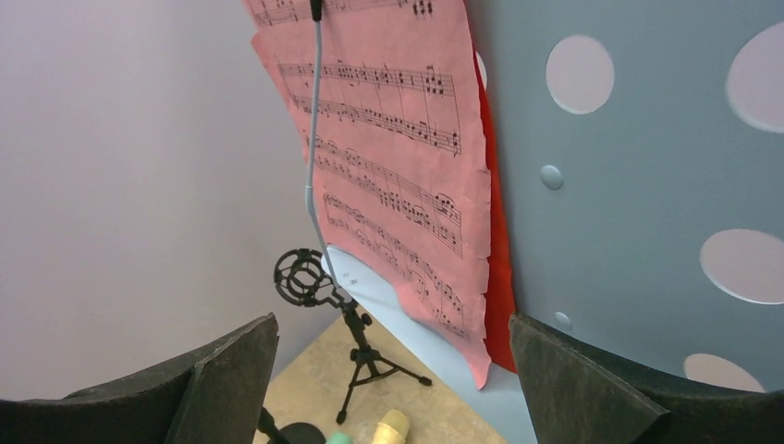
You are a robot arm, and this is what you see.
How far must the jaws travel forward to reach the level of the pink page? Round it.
8 centimeters.
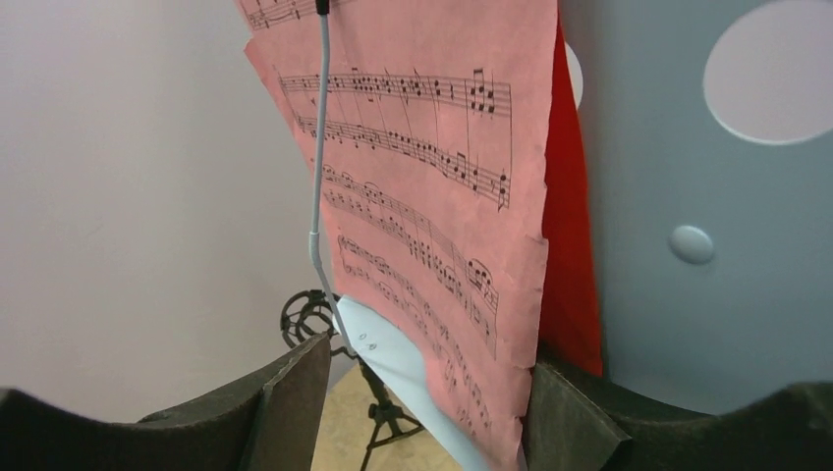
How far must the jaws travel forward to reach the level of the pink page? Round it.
3 centimeters.
